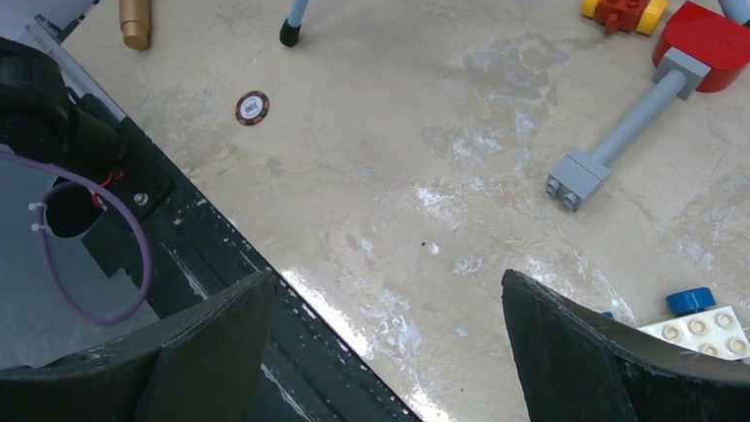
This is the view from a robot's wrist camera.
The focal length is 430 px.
Using clock directions with 12 straight ahead, is the red block at pixel (723, 43) nearer 3 o'clock or 9 o'clock for someone behind the camera facing the same way? 3 o'clock
To move the small round token at pixel (252, 104) farther from the middle of the picture, which way would it have to go, right or left? left
In image pixels, stepping by dx = x of the small round token at pixel (252, 104) minus x of the red block at pixel (723, 43) moves you which way, right or left? left
